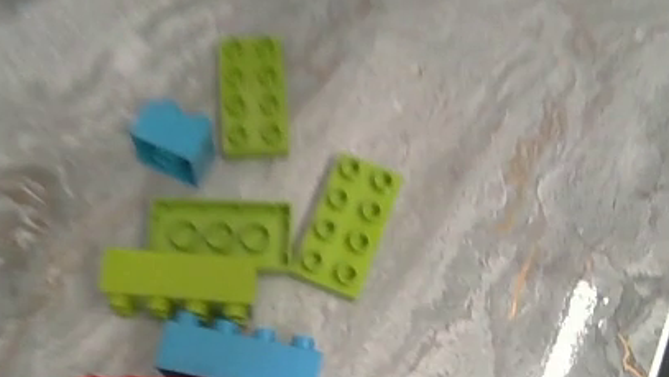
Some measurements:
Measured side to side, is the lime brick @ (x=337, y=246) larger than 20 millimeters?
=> Yes
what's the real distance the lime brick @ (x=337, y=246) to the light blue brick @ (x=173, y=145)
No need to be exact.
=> Roughly 85 millimeters
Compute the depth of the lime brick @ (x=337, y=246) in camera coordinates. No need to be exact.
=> Roughly 290 millimeters
